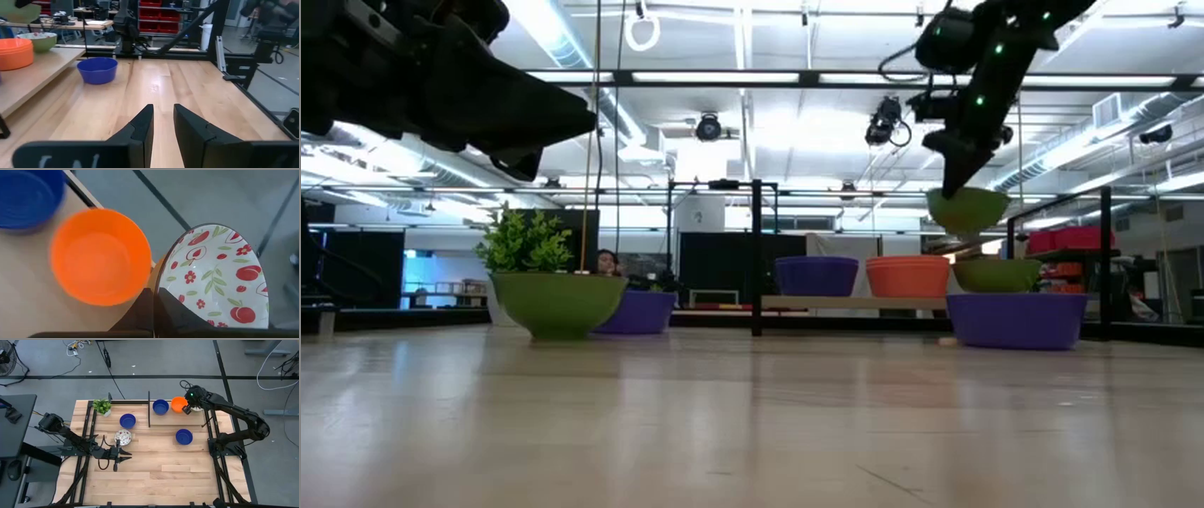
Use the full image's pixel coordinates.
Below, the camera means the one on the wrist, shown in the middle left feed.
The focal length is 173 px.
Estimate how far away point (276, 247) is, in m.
2.053
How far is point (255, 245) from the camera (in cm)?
190.1
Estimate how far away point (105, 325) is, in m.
0.234
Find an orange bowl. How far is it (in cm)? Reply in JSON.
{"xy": [101, 257], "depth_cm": 24.4}
